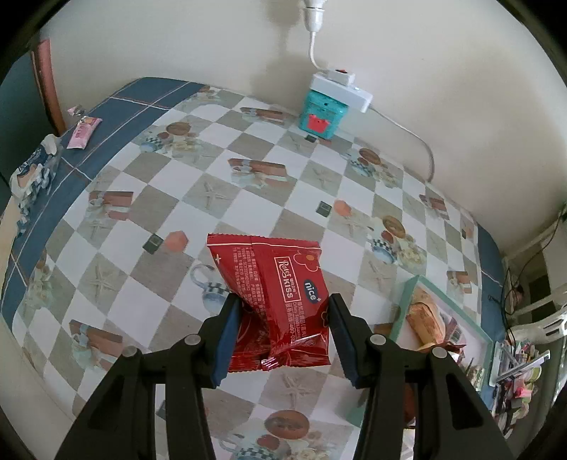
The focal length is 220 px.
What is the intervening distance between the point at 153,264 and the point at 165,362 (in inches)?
7.73

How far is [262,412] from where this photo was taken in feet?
0.602

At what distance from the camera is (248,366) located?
0.336 ft

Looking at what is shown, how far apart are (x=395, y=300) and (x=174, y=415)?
12.22 inches

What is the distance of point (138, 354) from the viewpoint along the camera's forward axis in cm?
6.2

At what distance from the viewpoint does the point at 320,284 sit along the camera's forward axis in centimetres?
11.6

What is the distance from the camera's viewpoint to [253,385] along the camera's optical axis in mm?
196

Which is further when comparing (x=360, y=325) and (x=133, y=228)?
(x=133, y=228)

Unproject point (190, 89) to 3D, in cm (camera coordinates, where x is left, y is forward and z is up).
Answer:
(22.4, 39.8, 37.7)

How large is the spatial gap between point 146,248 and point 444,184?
63.0 cm

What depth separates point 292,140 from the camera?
1.232ft

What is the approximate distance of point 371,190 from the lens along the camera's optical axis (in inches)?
14.31

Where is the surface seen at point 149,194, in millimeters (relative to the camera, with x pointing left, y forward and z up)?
(190, 263, 70)

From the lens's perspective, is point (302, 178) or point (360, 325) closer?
point (360, 325)

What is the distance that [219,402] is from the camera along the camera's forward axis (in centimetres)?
17.8

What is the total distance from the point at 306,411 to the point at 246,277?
0.199m

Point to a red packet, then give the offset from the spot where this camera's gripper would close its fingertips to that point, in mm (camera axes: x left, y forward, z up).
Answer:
(274,301), offset (4, -26, 6)

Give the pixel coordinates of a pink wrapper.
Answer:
(83, 132)

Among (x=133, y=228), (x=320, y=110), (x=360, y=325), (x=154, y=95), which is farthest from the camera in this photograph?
(x=154, y=95)
